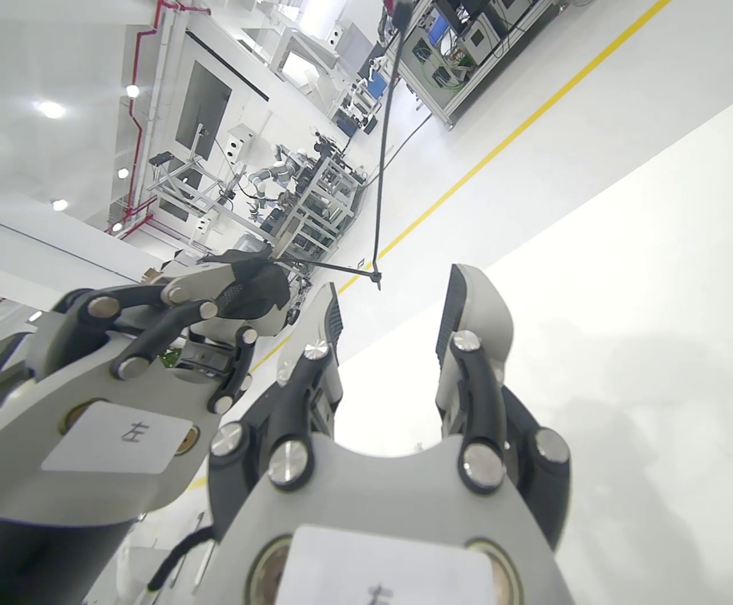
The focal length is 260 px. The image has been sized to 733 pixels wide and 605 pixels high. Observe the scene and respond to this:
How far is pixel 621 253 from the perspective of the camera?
0.228 metres

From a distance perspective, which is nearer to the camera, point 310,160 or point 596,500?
point 596,500

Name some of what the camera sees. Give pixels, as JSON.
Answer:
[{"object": "thin black plastic zip tie", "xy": [381, 173]}]

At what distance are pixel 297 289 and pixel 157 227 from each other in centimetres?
511.7

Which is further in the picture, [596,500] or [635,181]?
[635,181]

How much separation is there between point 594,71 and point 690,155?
1.827 meters

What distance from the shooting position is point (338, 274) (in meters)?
3.268

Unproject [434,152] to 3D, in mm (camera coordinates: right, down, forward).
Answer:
(494, -1418, 2759)

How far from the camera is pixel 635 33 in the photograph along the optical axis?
131.6 cm

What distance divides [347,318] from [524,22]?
115.20 inches

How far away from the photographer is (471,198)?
1.745m

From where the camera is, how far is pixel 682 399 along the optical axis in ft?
0.521

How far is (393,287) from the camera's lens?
198.2 centimetres

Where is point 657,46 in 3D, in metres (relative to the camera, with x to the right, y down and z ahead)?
(1.238, -1.093, 1.163)

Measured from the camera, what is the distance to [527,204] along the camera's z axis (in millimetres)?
1305

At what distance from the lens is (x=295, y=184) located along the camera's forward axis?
13.587ft

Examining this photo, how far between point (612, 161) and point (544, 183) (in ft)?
0.886

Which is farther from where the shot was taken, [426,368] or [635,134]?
[635,134]
